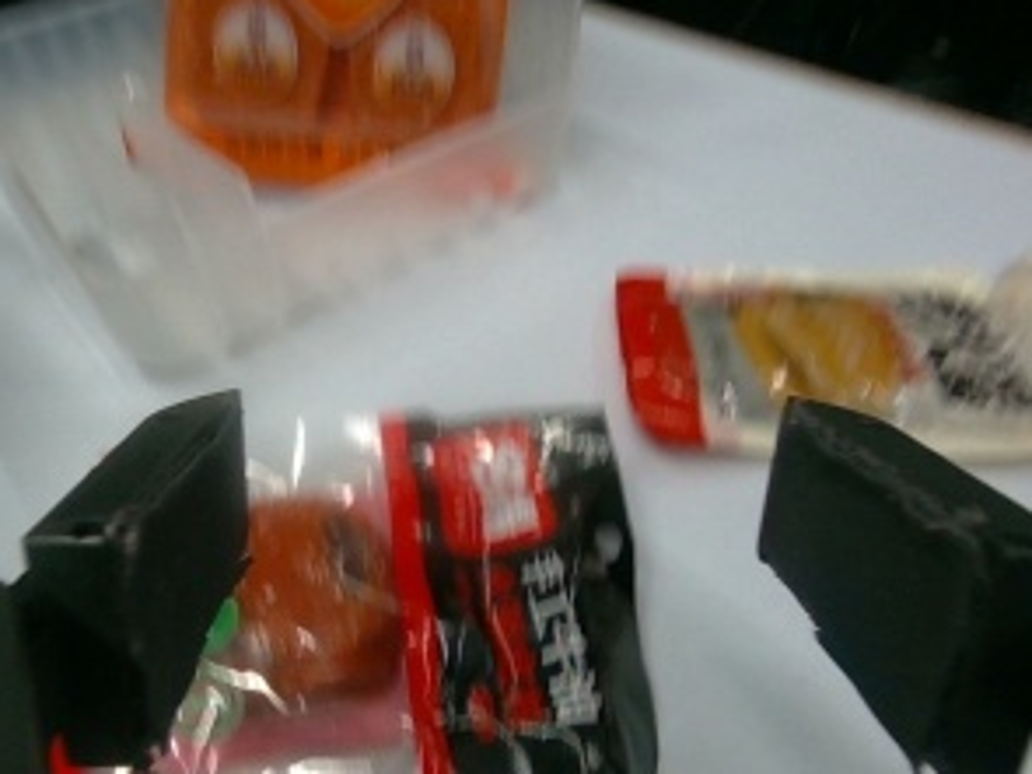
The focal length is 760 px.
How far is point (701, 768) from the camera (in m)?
0.17
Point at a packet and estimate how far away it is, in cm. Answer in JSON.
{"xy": [995, 365], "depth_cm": 24.2}
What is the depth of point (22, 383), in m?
0.29
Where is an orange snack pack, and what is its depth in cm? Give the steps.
Location: (320, 75)
Endpoints: (166, 87), (498, 87)
Size in the image = 498 - 166 = 332 px
True size ≈ 14.7 cm
Distance = focal length · true size / size in the image = 760 · 14.7 / 332 = 33.7 cm
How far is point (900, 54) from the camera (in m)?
1.72
